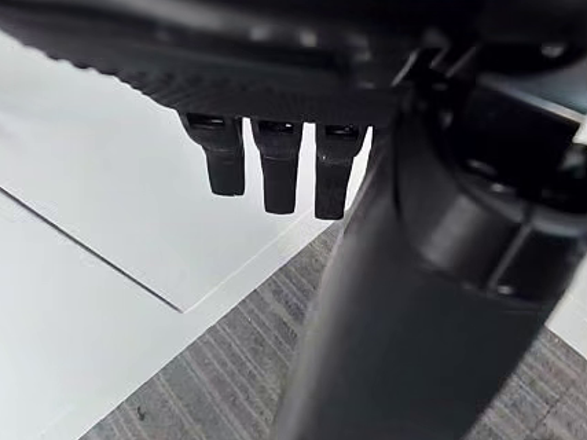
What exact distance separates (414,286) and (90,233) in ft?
1.457

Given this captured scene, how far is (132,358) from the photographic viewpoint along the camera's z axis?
2.123ft

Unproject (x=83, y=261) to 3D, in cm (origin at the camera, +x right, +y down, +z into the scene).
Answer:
(-21.5, 4.3, 45.9)

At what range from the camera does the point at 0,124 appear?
322mm

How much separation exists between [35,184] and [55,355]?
0.255 metres

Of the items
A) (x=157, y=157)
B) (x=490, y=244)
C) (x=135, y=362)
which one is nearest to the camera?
(x=490, y=244)

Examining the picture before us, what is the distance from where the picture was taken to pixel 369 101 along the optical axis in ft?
0.217

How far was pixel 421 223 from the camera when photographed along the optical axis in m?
0.050

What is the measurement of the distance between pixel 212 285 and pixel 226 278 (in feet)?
0.081

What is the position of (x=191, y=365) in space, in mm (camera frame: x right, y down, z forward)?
(-167, 240, 719)

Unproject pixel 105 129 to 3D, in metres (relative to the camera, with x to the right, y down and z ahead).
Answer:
(-0.159, -0.077, 0.377)

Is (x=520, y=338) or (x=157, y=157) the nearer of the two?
(x=520, y=338)

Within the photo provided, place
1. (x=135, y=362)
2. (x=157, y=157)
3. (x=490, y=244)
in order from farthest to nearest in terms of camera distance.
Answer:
(x=135, y=362)
(x=157, y=157)
(x=490, y=244)

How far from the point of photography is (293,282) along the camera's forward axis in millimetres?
759

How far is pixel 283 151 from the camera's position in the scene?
0.428 ft

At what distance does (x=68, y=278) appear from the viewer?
461 mm

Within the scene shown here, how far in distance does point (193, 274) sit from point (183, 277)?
14 millimetres

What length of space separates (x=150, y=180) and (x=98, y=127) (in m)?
0.087

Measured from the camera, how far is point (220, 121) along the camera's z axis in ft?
0.373

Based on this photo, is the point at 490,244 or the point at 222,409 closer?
the point at 490,244

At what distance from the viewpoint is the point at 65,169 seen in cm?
37.8

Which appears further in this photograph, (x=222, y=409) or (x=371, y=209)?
(x=222, y=409)

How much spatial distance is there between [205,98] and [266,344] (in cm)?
67.8
